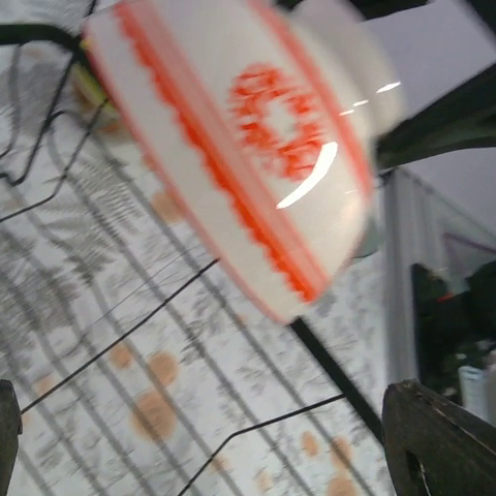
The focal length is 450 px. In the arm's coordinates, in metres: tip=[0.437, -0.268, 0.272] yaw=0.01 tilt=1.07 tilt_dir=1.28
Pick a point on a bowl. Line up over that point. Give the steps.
Bowl: at (250, 116)
Spot straight below the gripper: (12, 486)
Gap right in the image ≈ -0.003 m
Gap up in the image ≈ 0.054 m
Image right, in the arm's axes = (cos(yaw), sin(yaw)) = (cos(0.01), sin(0.01)) = (1.000, 0.010)
Image up, in the arm's axes = (-sin(yaw), cos(yaw)) = (-0.010, 1.000)
Move = gap right × image right + gap up × image up = -0.003 × (1.000, 0.010) + 0.054 × (-0.010, 1.000) = (-0.004, 0.054) m
New position = tip + move = (0.437, -0.268) + (-0.004, 0.054) = (0.433, -0.214) m
Length of the move = √((-0.004)² + 0.054²) = 0.054 m
Already lined up (within 0.02 m)? 0.054 ≥ 0.02, so no
